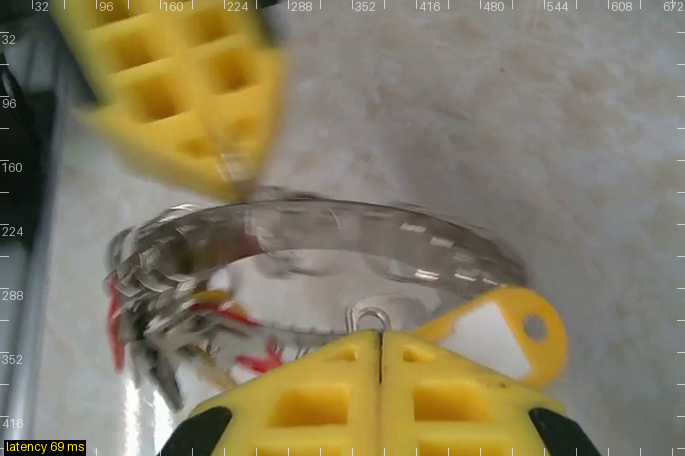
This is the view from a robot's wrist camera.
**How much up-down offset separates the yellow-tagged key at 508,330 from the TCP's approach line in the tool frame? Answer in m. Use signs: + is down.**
-0.002

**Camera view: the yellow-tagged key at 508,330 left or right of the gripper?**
right

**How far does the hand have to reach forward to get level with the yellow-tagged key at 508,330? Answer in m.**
0.005

